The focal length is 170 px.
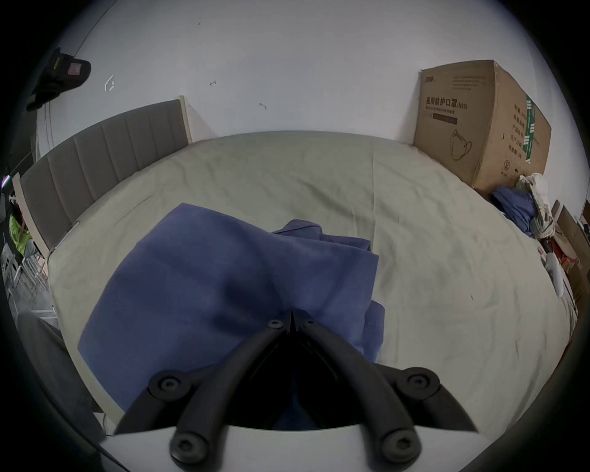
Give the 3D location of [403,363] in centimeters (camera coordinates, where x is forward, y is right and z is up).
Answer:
(9.2, 8.1, -9.5)

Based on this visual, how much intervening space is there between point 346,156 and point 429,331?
460 millimetres

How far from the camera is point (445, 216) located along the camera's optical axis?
0.23 meters

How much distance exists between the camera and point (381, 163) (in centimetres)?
41.3

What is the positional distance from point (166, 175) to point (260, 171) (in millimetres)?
335

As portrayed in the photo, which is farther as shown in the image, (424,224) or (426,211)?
(426,211)

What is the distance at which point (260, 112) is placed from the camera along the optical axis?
879mm

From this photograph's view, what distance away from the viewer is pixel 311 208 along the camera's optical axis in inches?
9.60

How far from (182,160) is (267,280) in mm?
692

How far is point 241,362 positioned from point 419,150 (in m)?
1.09

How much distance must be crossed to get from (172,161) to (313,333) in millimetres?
804

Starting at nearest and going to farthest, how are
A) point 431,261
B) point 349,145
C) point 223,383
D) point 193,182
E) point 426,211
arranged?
point 223,383, point 431,261, point 426,211, point 193,182, point 349,145

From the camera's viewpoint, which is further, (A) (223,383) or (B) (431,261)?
(B) (431,261)

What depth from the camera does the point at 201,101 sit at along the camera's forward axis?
0.83 m

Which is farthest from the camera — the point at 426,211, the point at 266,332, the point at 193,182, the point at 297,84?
the point at 297,84

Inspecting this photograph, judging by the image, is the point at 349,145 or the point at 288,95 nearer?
the point at 349,145

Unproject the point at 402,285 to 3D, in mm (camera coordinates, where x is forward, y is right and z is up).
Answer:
(143, 102, -47)

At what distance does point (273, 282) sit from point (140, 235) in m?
0.25

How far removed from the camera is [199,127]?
37.80 inches

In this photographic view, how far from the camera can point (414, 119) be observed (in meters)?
0.73

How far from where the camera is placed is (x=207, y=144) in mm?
785

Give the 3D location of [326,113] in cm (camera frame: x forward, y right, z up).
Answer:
(83.5, 18.1, 70.5)

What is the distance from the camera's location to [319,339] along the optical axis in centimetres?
7.1
